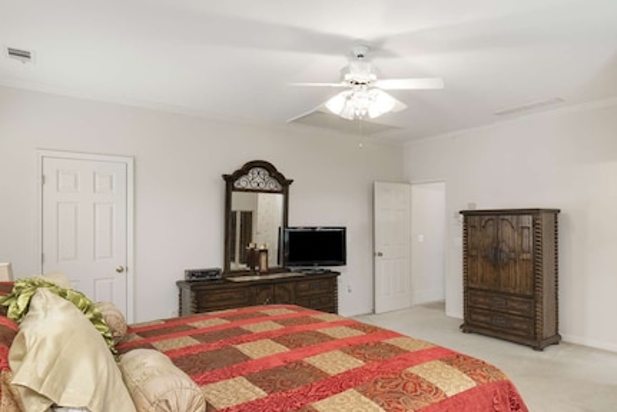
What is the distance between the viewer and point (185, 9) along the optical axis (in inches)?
105

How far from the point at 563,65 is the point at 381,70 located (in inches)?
57.5

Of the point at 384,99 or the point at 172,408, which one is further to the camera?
the point at 384,99

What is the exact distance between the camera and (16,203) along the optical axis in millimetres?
4099

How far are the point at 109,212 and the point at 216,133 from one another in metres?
1.42

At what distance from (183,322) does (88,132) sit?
103 inches

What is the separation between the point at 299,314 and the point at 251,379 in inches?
45.1

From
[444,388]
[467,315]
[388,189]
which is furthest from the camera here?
[388,189]

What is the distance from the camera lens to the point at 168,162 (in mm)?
4781

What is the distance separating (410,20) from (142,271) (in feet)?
11.8

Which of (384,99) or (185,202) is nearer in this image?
(384,99)

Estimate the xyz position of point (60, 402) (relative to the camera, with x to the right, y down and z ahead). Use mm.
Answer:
(-587, 475, 1062)

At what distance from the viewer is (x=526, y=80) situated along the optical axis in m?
3.61

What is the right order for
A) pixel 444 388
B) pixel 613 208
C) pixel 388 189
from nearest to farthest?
pixel 444 388 → pixel 613 208 → pixel 388 189

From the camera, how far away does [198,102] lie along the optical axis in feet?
15.0

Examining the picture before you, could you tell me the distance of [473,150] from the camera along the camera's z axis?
5494mm

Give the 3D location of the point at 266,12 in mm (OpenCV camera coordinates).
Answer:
(-231, -1151, 2619)

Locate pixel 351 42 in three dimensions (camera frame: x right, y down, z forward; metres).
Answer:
(0.31, -1.12, 2.93)

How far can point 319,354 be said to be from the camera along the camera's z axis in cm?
194

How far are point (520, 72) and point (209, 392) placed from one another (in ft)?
11.0

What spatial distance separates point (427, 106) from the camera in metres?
4.49

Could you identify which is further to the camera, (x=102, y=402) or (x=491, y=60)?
(x=491, y=60)

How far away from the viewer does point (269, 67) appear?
3529 mm
